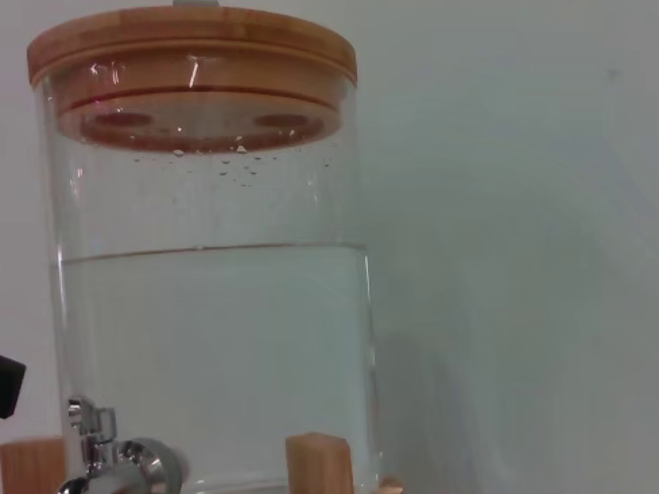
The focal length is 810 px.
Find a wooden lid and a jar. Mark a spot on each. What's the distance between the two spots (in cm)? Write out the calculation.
Wooden lid: pixel (130, 30), depth ≈ 33.4 cm
Jar: pixel (198, 126), depth ≈ 35.1 cm
Difference across the image ≈ 4.2 cm
Depth difference = 35.1 - 33.4 = 1.7 cm
Distance = √(difference across the image² + depth difference²) = √(4.2² + 1.7²) = 4.5 cm
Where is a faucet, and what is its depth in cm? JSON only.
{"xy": [132, 477], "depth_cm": 32.9}
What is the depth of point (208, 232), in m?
0.351
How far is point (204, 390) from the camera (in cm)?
34.7
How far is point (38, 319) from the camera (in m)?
0.742
